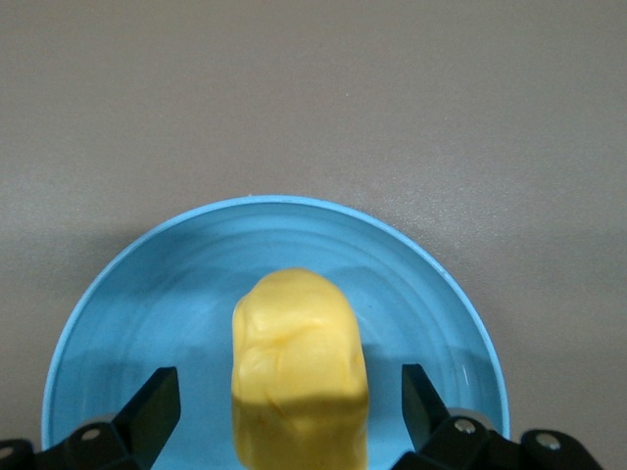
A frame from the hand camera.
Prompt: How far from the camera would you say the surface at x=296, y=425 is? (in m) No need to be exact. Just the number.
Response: 0.13

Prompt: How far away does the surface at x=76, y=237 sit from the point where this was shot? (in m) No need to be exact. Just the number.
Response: 0.19

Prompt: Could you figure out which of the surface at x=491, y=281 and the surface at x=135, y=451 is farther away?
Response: surface at x=491, y=281

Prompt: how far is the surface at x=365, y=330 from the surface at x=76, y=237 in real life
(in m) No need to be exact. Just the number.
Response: 0.15

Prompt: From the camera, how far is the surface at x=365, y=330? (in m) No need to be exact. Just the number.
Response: 0.18

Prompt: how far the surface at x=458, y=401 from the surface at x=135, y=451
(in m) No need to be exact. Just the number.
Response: 0.13

